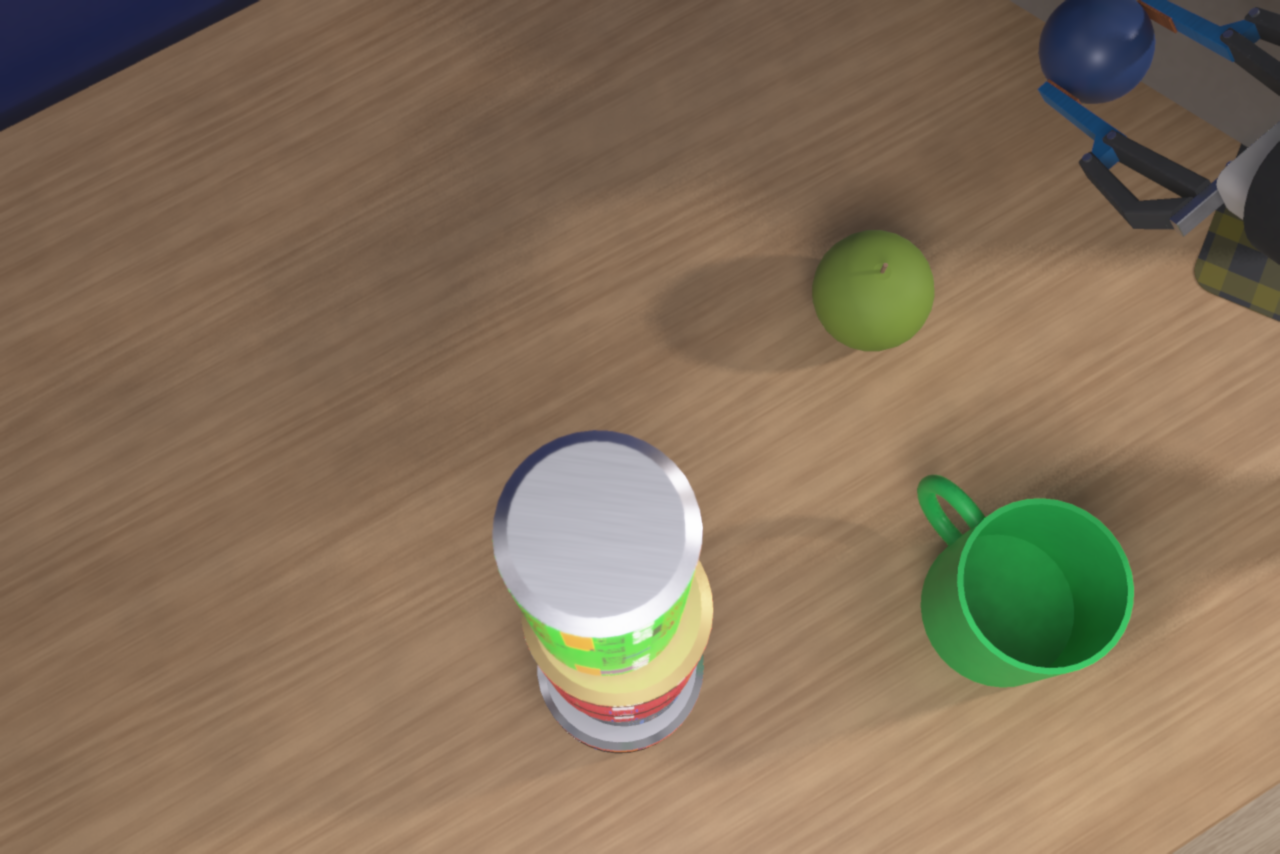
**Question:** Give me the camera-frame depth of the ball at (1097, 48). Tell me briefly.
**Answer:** Looks like 70.0 cm.

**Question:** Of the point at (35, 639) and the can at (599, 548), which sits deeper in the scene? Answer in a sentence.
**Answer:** The point at (35, 639), it's more distant.

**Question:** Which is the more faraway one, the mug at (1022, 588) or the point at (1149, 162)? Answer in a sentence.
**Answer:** It's the mug at (1022, 588).

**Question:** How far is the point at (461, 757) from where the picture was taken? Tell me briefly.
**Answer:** 77.9 cm.

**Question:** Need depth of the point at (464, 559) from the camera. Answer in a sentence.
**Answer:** The camera is 80.6 cm from the point at (464, 559).

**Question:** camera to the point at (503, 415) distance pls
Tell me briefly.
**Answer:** Estimated at 82.7 cm.

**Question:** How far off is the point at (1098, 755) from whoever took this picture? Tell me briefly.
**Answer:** 78.1 cm, roughly.

